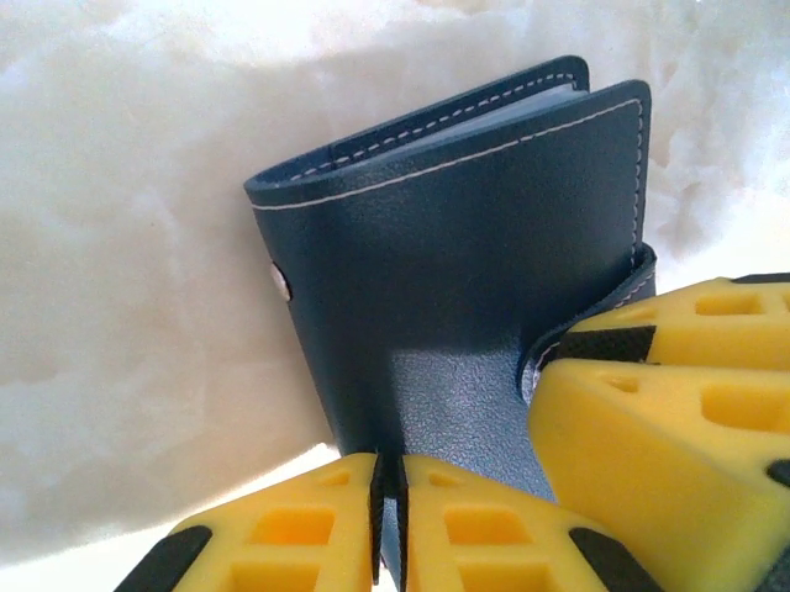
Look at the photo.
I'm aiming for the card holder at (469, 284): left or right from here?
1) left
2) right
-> 2
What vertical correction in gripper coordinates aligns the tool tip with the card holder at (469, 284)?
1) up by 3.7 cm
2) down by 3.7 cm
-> 1
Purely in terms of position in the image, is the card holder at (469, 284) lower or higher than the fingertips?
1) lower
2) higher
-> 2
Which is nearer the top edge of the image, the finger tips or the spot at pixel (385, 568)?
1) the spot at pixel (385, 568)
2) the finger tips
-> 2
